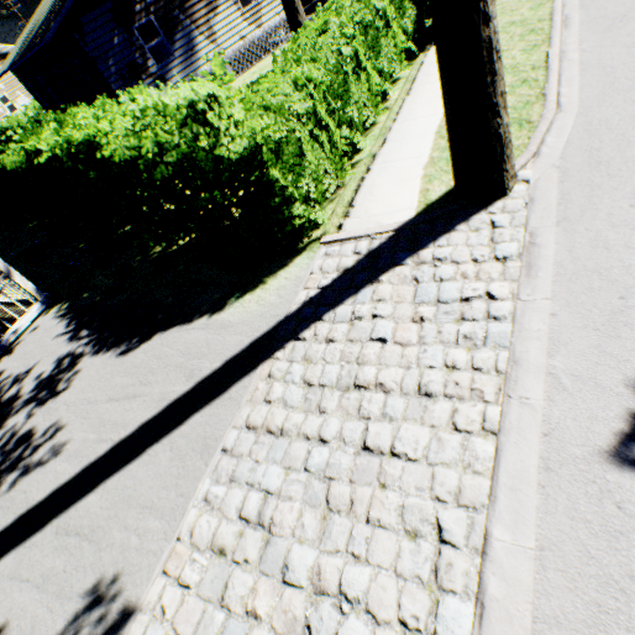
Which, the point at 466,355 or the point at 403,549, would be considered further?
the point at 466,355

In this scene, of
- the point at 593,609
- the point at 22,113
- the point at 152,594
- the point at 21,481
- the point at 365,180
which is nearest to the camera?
the point at 593,609

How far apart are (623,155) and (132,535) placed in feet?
27.3

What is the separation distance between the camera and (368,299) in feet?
18.7

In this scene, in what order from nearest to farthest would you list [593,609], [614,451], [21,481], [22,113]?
1. [593,609]
2. [614,451]
3. [21,481]
4. [22,113]

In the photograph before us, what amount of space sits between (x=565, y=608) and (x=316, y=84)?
8060 mm

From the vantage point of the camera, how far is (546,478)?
3.35m

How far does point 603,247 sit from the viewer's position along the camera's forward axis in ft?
15.4

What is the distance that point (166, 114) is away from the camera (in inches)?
236

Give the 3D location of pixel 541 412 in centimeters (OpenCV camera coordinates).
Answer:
(218, 92, 373)

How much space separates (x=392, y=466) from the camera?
3945 millimetres

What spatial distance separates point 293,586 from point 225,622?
739 mm

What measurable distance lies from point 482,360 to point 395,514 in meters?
1.91

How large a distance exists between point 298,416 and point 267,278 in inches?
123

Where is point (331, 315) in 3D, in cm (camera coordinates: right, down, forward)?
(22, -2, 584)

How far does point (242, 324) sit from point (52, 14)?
56.8ft

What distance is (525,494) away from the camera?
3.34 meters

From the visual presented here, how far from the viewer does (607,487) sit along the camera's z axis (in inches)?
123

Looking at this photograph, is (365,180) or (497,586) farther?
(365,180)

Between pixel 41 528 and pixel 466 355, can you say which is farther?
pixel 41 528

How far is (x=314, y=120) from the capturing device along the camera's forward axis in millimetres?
7360

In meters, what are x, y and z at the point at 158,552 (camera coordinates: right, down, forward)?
(-1.79, 2.67, 4.47)

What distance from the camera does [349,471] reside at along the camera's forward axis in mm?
4088
